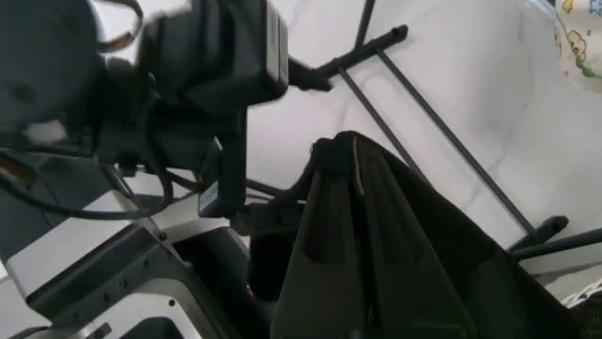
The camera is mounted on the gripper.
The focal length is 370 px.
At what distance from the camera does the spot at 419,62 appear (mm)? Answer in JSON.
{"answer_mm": 1133}

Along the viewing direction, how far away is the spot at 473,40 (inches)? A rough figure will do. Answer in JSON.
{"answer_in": 46}

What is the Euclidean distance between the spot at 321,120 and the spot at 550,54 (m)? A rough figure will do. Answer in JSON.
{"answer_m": 0.81}

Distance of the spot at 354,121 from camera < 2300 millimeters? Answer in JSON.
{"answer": true}

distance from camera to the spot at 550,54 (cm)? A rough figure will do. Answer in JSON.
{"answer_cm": 116}

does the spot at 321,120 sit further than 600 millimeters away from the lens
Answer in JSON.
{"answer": true}

